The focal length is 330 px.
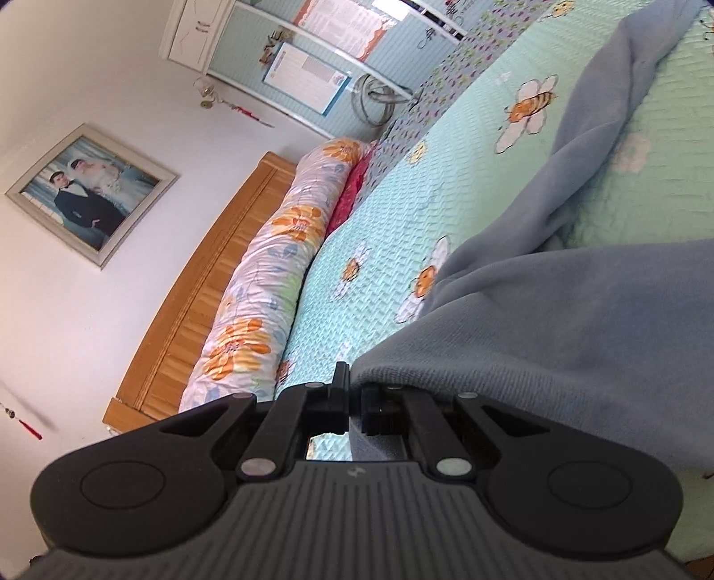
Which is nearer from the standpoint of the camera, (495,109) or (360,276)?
(495,109)

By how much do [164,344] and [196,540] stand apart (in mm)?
1347

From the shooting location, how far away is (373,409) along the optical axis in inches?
3.57

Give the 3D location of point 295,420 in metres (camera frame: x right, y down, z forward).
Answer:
(-0.015, 0.031, 0.075)

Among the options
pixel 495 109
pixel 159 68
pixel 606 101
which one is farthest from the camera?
pixel 159 68

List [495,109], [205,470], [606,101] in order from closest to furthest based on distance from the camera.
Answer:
[205,470] → [606,101] → [495,109]

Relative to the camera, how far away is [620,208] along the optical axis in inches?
8.36

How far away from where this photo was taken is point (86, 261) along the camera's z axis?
1.18 m

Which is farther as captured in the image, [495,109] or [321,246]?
[321,246]

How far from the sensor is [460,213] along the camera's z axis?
483 millimetres

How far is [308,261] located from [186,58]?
2459 mm

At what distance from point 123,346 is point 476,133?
1.46 m

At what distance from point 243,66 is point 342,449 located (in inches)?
110.70

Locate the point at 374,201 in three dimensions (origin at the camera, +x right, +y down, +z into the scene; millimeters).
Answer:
(47, -282, 1015)

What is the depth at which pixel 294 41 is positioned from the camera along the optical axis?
1.94 meters

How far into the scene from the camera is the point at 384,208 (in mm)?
871

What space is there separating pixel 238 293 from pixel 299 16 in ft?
7.06

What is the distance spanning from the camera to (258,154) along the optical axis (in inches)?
80.63

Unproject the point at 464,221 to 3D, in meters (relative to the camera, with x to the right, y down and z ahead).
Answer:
(0.154, -0.103, 0.460)

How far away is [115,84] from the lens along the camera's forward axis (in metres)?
1.62

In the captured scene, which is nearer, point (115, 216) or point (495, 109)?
point (495, 109)

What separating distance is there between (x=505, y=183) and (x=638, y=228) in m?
0.23

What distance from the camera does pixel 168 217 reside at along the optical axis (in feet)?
4.99
